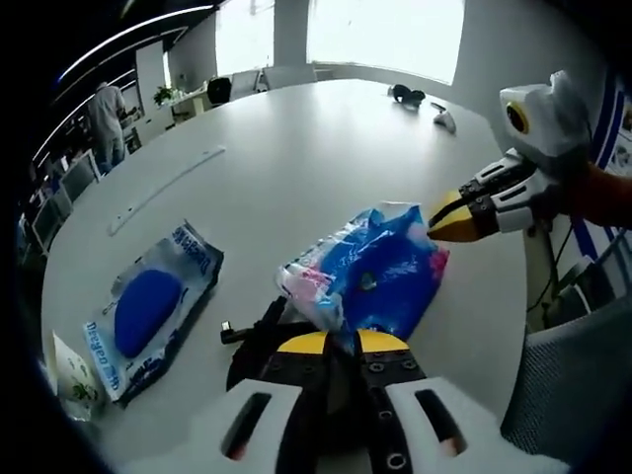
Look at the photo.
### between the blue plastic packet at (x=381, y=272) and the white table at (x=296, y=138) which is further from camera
The white table.

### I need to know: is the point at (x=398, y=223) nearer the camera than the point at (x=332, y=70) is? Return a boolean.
True

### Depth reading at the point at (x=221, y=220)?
0.227 meters.

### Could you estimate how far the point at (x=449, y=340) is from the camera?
0.148 meters.

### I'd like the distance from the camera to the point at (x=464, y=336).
0.149 meters.

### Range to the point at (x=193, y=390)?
0.107 meters.

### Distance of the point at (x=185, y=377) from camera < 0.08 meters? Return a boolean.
False

